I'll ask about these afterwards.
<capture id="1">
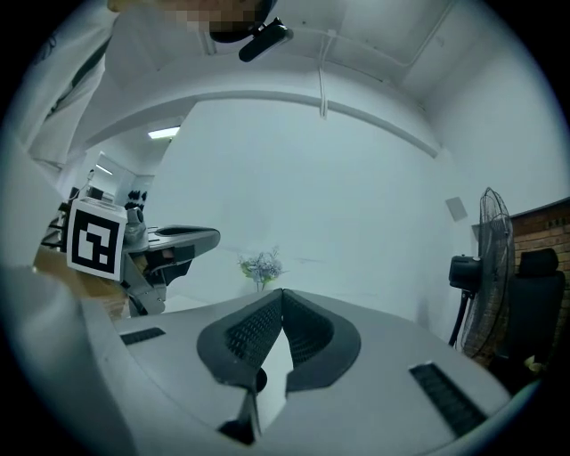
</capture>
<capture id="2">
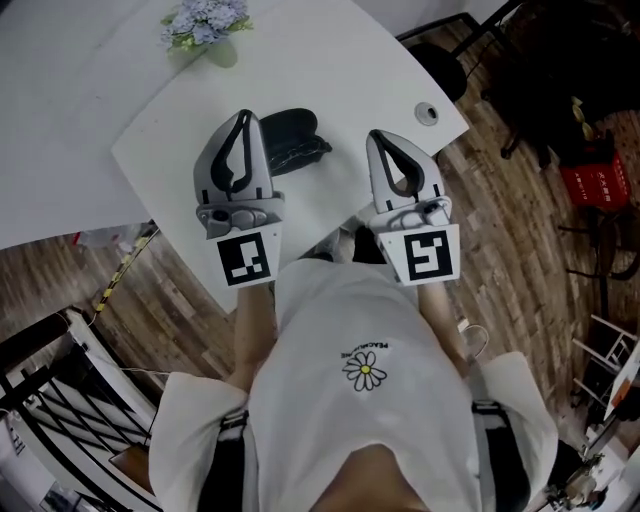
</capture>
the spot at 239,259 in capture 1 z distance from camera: 58.0 centimetres
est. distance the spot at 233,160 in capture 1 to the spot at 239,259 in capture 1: 52.9 centimetres
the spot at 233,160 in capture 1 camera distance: 67.9 centimetres
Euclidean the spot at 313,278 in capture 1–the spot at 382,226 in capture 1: 50.1 centimetres
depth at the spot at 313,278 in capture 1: 59.7 centimetres
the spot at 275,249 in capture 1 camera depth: 60.7 centimetres
